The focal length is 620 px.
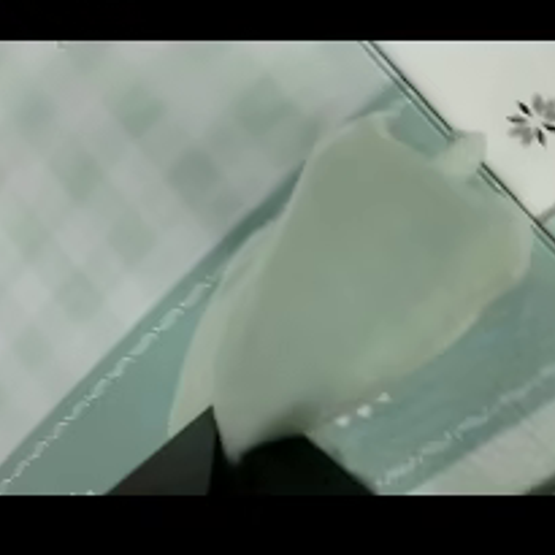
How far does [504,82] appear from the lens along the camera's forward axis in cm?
46.0

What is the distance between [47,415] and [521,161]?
489 millimetres

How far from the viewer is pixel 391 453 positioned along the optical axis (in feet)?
1.647

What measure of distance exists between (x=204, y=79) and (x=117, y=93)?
8.4 cm

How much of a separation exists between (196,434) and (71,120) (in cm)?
47.0

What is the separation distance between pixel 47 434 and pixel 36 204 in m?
0.234

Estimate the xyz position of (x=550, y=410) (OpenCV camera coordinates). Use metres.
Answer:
(0.204, 0.100, 0.479)

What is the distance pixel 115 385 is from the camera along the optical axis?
587 mm

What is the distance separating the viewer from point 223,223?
536mm

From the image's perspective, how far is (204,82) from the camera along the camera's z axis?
0.525 m

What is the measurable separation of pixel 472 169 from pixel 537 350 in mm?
143

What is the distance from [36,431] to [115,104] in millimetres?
339

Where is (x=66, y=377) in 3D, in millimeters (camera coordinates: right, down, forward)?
(-210, 100, 601)

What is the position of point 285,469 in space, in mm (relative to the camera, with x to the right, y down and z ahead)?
(2, 45, 145)

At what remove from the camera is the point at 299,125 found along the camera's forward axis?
0.505 meters

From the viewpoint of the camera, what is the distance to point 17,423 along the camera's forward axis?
625 mm

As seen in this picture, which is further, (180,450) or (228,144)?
(228,144)

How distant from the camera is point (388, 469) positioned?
50.5cm

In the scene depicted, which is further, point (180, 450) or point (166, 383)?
point (166, 383)

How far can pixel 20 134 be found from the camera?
578mm
